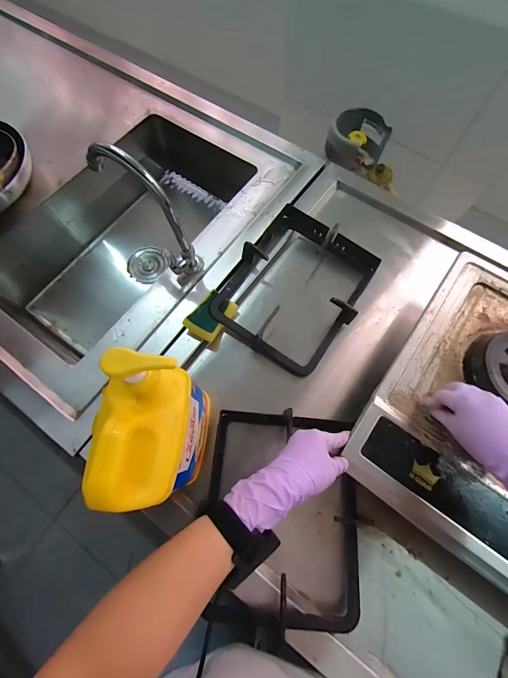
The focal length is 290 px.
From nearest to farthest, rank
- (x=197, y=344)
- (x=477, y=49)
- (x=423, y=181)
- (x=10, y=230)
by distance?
(x=197, y=344) → (x=10, y=230) → (x=477, y=49) → (x=423, y=181)

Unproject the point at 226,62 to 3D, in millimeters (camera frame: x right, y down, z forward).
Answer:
(-139, -1409, 1493)

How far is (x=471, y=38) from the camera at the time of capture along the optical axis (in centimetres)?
123.4

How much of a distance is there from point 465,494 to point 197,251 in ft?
1.980

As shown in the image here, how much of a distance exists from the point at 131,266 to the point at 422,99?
1640mm

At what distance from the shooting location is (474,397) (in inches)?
13.96

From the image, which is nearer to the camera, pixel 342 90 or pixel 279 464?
pixel 279 464

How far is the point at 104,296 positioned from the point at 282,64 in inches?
54.52

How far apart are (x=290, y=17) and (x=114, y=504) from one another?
5.940 ft

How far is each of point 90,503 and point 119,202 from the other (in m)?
0.956

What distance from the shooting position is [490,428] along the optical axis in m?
0.331

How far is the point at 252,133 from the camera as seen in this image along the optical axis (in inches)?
28.81

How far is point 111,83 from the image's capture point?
5.254 ft

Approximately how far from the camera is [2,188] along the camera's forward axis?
62.0 centimetres

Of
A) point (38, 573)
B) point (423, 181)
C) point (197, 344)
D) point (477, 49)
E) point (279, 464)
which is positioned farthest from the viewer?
point (423, 181)

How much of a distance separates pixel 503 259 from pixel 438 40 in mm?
1352

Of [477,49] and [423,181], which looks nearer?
[477,49]

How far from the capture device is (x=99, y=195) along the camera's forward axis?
87.9cm

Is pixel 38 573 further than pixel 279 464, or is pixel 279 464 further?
pixel 38 573

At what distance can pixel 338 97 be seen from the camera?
4.863ft

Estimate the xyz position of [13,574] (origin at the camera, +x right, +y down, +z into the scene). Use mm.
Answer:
(-899, 879, 1095)

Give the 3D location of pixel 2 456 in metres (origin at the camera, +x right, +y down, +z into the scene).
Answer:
(-0.967, 0.453, 1.129)

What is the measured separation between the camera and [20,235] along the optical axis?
26.72 inches
